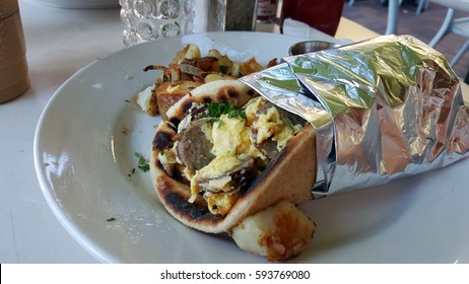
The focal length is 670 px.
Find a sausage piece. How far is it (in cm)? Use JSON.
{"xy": [195, 146], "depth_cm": 41.7}
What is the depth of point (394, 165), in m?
0.417
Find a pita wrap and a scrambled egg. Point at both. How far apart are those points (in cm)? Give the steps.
Pita wrap: pixel (258, 194), depth ≈ 37.4 cm
Scrambled egg: pixel (237, 151), depth ≈ 40.1 cm
Difference across the image ≈ 2.6 cm
Depth difference = 40.1 − 37.4 = 2.7 cm
Total distance = √(difference across the image² + depth difference²) = √(2.6² + 2.7²) = 3.7 cm
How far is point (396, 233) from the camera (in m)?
0.388
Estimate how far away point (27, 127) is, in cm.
45.6
